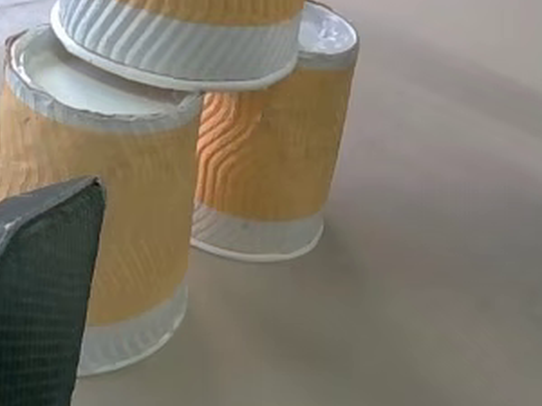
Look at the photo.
Input: What's the distance from my viewpoint to pixel (186, 38)? [inches]
Output: approx. 7.3 inches
Input: How far from the camera would you say pixel (241, 74) is? [inches]
Output: approx. 7.8 inches
Input: Along the viewing direction, how far away is pixel (91, 94)? [inches]
Output: approx. 7.4 inches
Input: Between pixel (486, 53) and pixel (286, 24), which is further from where the shot was taken?
Output: pixel (486, 53)
Input: Tell me the distance from the viewpoint to pixel (252, 302). [inches]
Output: approx. 9.9 inches
Input: What distance separates pixel (172, 280) from pixel (241, 74)? [inches]
Output: approx. 2.7 inches
Input: what is distance of pixel (172, 280) to the camera
[inches]
Output: approx. 8.7 inches
